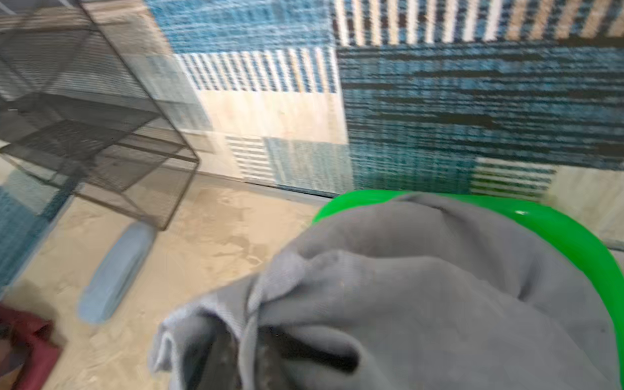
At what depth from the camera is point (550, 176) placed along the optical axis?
0.413m

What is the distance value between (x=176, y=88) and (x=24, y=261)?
54.6cm

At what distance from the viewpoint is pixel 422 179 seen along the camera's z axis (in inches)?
18.68

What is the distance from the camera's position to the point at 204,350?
89 millimetres

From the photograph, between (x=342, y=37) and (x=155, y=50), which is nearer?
(x=342, y=37)

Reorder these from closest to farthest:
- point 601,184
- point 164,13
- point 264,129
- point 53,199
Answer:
point 164,13 < point 601,184 < point 264,129 < point 53,199

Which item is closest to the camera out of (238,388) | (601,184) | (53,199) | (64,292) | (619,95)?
(238,388)

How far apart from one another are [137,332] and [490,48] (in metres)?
0.541

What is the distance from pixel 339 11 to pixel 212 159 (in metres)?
0.361

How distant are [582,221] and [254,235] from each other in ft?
1.311

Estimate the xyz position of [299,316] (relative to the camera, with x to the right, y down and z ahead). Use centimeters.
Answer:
(-0.5, 3.0, 9.6)

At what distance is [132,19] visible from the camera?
367 mm

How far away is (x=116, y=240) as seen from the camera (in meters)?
0.533

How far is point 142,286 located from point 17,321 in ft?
0.689

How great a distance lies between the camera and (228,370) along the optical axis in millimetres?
76

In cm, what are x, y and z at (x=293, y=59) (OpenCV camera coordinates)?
(-2.2, -14.3, 36.6)

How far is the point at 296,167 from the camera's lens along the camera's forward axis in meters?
0.531

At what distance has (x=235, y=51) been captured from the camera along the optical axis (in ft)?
1.234

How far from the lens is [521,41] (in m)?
0.298

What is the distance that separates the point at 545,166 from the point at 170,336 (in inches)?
16.60

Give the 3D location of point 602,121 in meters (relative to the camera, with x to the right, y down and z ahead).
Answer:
(0.244, -0.064, 0.344)

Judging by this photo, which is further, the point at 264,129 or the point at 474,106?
the point at 264,129

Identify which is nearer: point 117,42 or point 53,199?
point 117,42
